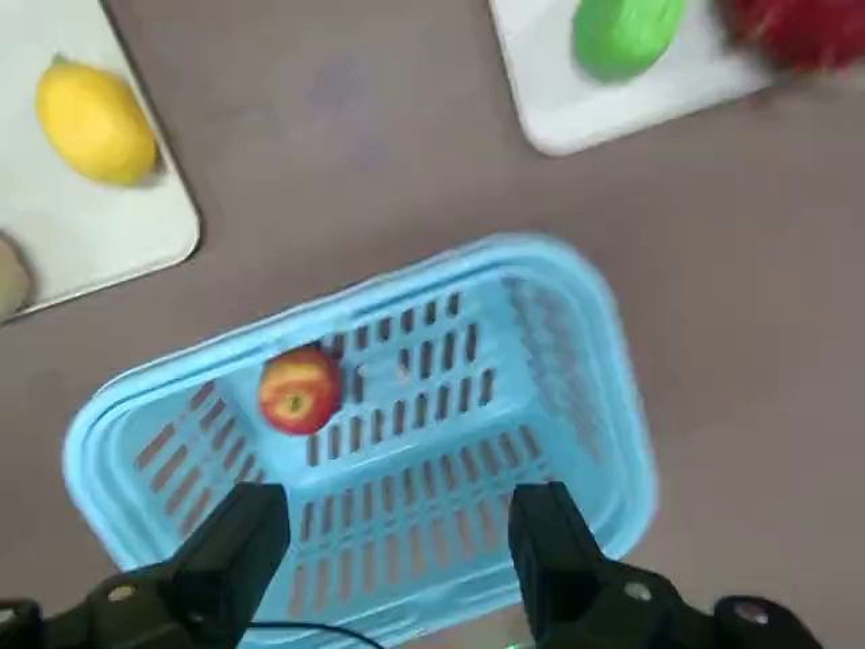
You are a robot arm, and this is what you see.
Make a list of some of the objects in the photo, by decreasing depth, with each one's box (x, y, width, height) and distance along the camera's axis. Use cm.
- blue plastic basket: [64, 235, 592, 410]; 48.6 cm
- white tray: [491, 0, 279, 155]; 42.1 cm
- white tray: [0, 0, 199, 311]; 41.6 cm
- red apple: [258, 346, 83, 89]; 41.4 cm
- green fruit: [573, 0, 111, 81]; 35.7 cm
- yellow lemon: [36, 59, 122, 126]; 34.2 cm

